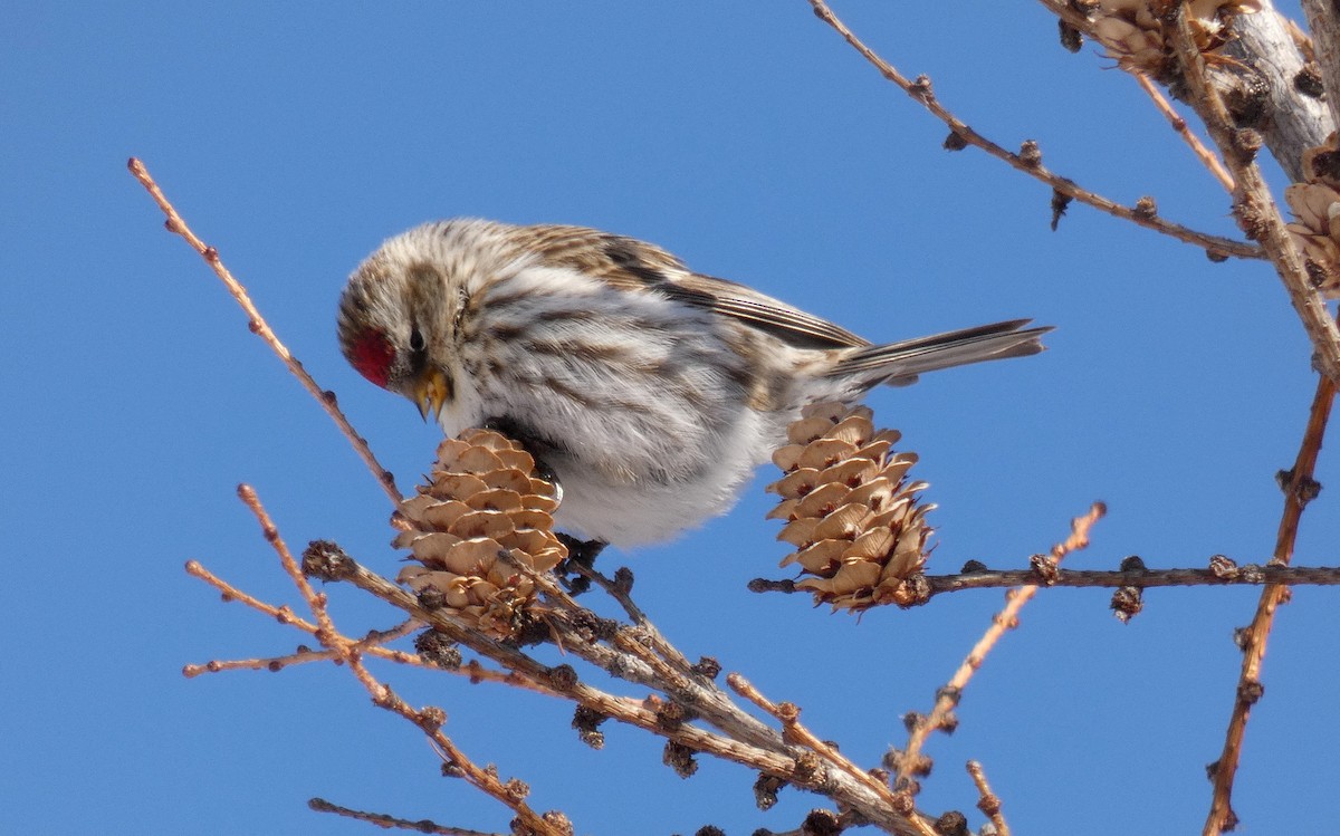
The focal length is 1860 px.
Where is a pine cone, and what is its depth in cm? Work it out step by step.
Pixel: (481, 529)
Edges: (478, 430), (489, 634)
Apparent span = sqrt((489 - 478)^2 + (634 - 430)^2) = 204 px
True span ≈ 3.1 cm
Depth = focal length * true span / apparent span = 1860 * 3.1 / 204 = 28.3 cm
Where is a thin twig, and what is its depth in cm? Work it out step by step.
Pixel: (266, 332)
Edges: (132, 157), (400, 500)
Apparent span = sqrt((400 - 132)^2 + (500 - 157)^2) = 435 px
True span ≈ 6.6 cm
Depth = focal length * true span / apparent span = 1860 * 6.6 / 435 = 28.2 cm
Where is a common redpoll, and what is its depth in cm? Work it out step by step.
Pixel: (612, 363)
Edges: (340, 320), (1041, 347)
Apparent span = sqrt((1041 - 340)^2 + (347 - 320)^2) = 702 px
True span ≈ 14.0 cm
Depth = focal length * true span / apparent span = 1860 * 14.0 / 702 = 37.1 cm
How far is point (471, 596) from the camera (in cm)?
27.3
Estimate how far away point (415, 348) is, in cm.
38.3
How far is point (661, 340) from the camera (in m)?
0.372
